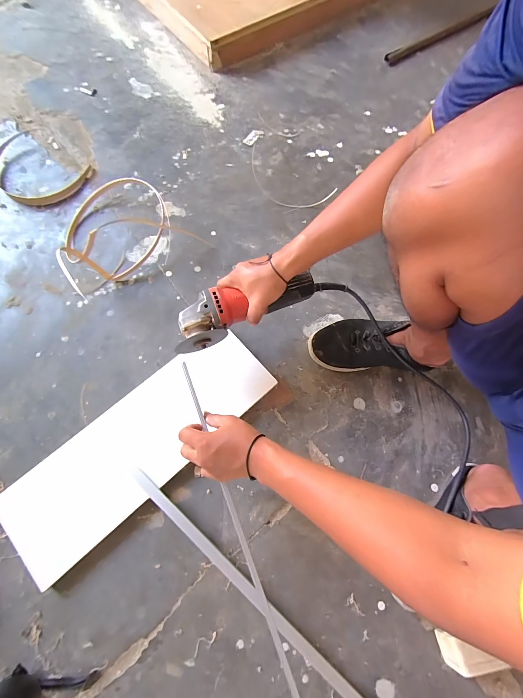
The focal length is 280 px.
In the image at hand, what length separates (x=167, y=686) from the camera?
407 mm

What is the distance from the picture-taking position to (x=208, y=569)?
0.458 meters

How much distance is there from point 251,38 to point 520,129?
1018 mm

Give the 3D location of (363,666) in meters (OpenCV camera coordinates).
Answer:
(0.159, 0.494, 0.419)

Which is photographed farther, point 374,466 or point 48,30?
point 48,30

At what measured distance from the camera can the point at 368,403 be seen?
55.3 cm

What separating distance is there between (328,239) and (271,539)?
49.5 centimetres

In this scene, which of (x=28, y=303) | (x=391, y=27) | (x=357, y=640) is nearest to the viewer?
(x=357, y=640)

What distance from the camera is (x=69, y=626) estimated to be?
42.6cm

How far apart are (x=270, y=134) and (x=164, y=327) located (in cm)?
61.0

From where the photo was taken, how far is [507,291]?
0.741 feet

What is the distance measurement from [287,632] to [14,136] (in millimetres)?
1221

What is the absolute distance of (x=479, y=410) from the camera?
564 millimetres

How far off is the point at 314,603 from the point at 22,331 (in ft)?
2.445

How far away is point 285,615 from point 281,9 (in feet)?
4.794

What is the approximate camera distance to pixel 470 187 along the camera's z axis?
0.193m

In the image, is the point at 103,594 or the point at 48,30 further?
the point at 48,30

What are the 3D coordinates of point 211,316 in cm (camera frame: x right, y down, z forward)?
(-7.8, -4.9, 44.1)

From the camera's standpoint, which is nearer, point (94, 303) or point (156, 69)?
point (94, 303)

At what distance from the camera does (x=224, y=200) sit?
27.61 inches

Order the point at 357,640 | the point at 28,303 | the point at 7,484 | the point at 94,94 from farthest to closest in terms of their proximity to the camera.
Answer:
the point at 94,94, the point at 28,303, the point at 7,484, the point at 357,640

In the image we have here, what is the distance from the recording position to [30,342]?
1.863ft

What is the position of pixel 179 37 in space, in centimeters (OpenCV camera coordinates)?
(-24.6, -93.1, 87.6)
